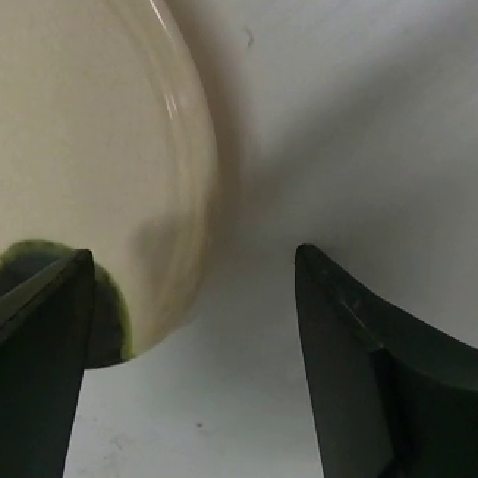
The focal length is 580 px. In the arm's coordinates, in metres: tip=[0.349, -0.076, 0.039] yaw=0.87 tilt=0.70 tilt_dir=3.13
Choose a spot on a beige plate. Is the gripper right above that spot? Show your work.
Beige plate: pixel (9, 109)
Going straight down, the gripper lands at: (197, 257)
Gap right in the picture ≈ -0.065 m
Gap up in the picture ≈ 0.032 m
Picture right, in the arm's axes = (cos(yaw), sin(yaw)) = (cos(0.87), sin(0.87)) = (0.645, 0.764)
Picture up, in the arm's axes = (-sin(yaw), cos(yaw)) = (-0.764, 0.645)
Move = gap right · picture right + gap up · picture up = -0.065 · (0.645, 0.764) + 0.032 · (-0.764, 0.645) = (-0.066, -0.029) m
Goal = tip + move = (0.349, -0.076) + (-0.066, -0.029) = (0.283, -0.105) m
Length of the move = √((-0.066)² + (-0.029)²) = 0.072 m
Lined up (within 0.02 m)? 0.072 ≥ 0.02, so no
